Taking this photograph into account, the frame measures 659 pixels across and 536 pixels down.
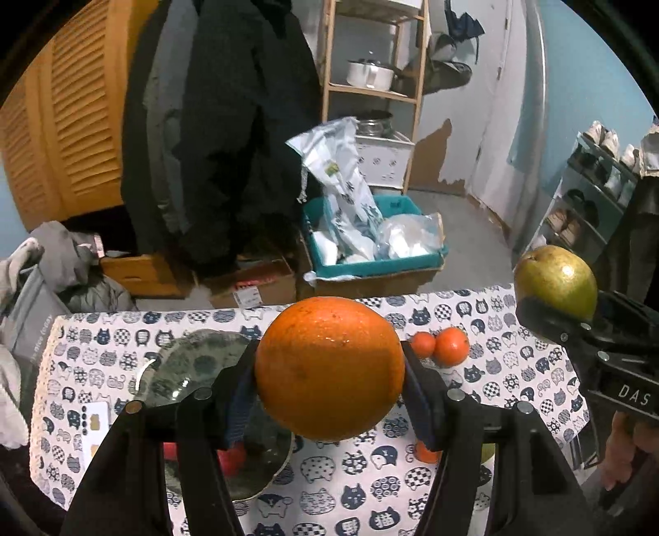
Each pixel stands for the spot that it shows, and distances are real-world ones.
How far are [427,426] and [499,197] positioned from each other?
77.78 inches

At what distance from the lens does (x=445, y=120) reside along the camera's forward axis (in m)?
1.322

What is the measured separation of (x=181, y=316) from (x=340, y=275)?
345 millimetres

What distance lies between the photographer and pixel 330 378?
0.257 feet

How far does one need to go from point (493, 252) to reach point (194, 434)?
5.313ft

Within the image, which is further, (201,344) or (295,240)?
(295,240)

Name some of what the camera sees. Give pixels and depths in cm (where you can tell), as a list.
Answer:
- glass plate (198, 363)
- wooden shelf (371, 91): 58.9 cm
- teal crate (371, 264): 56.5 cm
- mango (556, 283)
- shoe rack (593, 194)
- cat-print tablecloth (350, 487): 23.1 cm

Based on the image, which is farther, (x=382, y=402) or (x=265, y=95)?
(x=265, y=95)

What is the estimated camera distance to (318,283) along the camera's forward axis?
57.9 centimetres

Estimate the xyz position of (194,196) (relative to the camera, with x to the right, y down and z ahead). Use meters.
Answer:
(-0.280, -0.172, 0.458)

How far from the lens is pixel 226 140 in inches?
16.44

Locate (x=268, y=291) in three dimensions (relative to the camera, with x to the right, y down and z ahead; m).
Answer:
(-0.182, 0.041, 0.764)

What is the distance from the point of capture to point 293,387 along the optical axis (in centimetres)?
7.8

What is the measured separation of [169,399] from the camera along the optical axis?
12.06 inches

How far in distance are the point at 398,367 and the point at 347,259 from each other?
550 mm

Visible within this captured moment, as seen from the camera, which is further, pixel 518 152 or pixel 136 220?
pixel 518 152

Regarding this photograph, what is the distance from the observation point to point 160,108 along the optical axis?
0.342 meters

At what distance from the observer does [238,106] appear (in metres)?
0.403
